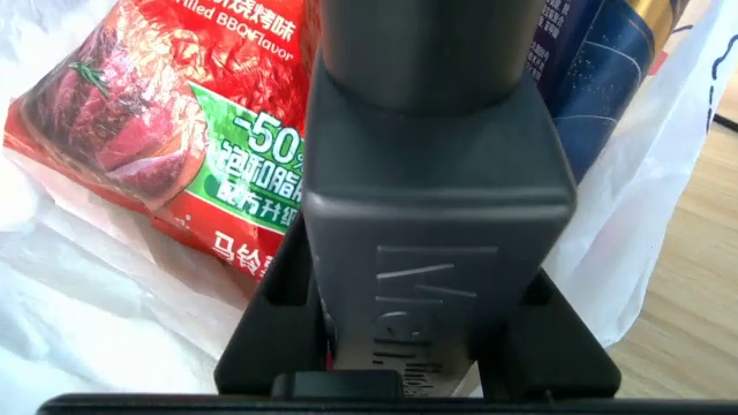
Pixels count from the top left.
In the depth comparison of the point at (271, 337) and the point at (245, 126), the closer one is the point at (271, 337).
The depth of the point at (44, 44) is 6.1 inches.
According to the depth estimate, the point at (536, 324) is 3.0 inches from the camera.
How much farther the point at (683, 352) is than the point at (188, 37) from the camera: 1.3 inches.
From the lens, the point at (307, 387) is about 2.4 inches away.
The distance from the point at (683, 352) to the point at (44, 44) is 11.0 inches.
